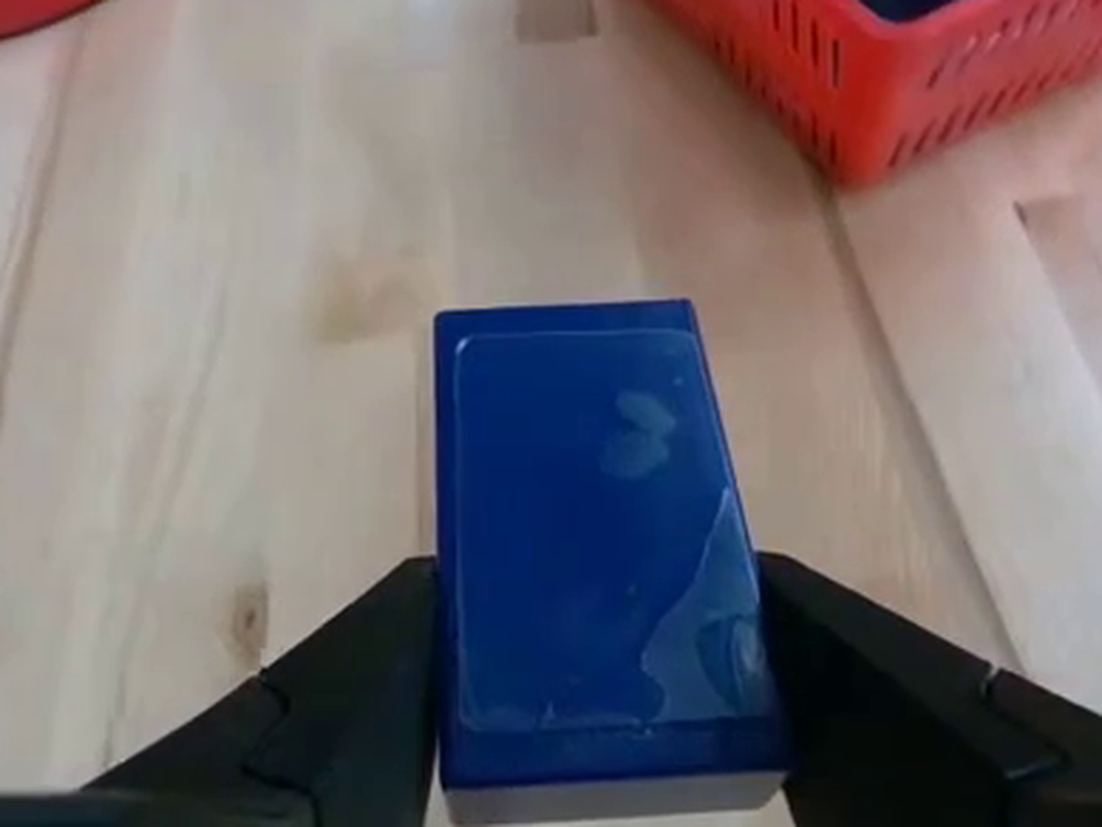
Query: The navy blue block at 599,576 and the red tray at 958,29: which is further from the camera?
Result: the red tray
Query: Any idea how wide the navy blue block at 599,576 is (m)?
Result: approx. 0.033 m
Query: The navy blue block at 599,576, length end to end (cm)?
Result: approx. 6.1 cm
